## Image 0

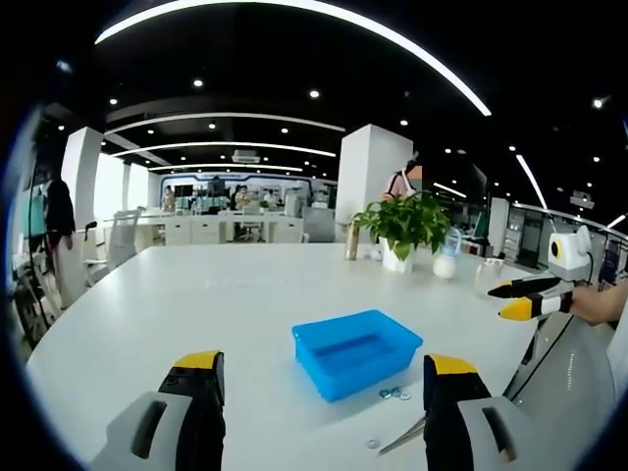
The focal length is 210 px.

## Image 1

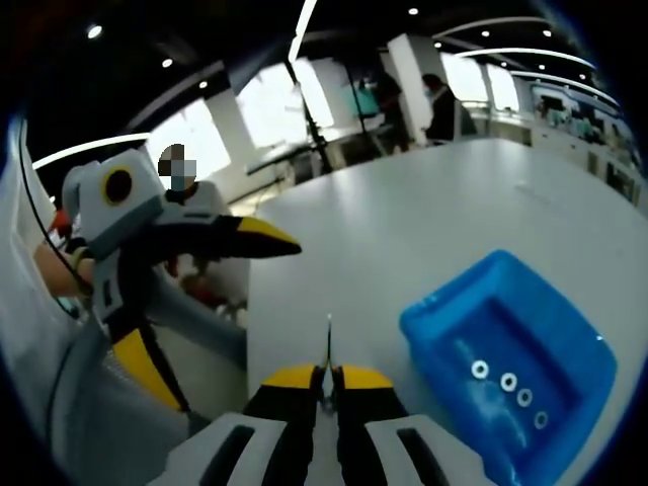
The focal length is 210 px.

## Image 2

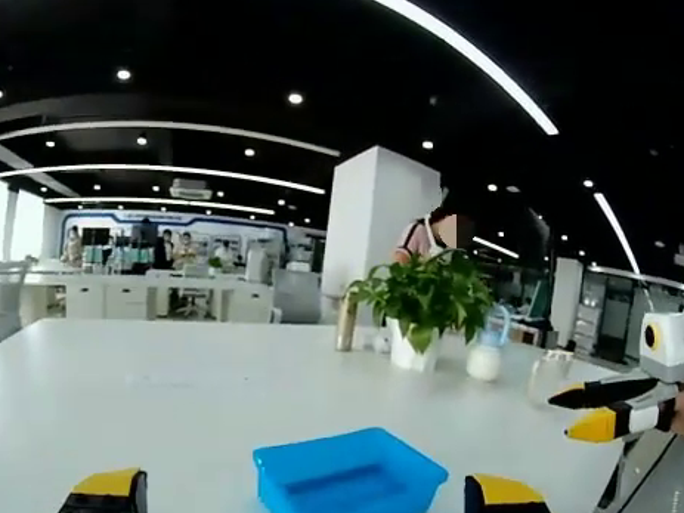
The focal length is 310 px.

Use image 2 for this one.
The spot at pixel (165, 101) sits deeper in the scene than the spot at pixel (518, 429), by 82.4 in.
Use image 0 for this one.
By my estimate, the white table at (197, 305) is 16.0 in from the camera.
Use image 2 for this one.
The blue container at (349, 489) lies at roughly 10.7 in from the camera.
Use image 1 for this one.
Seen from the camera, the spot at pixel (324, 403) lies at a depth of 5.8 in.
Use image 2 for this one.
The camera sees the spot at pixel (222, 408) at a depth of 16.8 in.
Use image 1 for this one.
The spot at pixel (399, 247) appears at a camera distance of 11.1 in.
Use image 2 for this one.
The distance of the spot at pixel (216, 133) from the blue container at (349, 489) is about 156.2 in.
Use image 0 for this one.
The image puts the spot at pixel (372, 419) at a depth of 7.5 in.
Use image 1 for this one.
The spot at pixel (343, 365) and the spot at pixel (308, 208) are 15.0 in apart.
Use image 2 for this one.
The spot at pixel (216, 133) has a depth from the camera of 135.9 in.
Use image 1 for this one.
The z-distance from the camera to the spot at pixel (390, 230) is 12.6 in.
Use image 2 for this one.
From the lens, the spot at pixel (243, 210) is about 203.2 in away.
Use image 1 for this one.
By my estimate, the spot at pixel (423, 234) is 11.3 in from the camera.
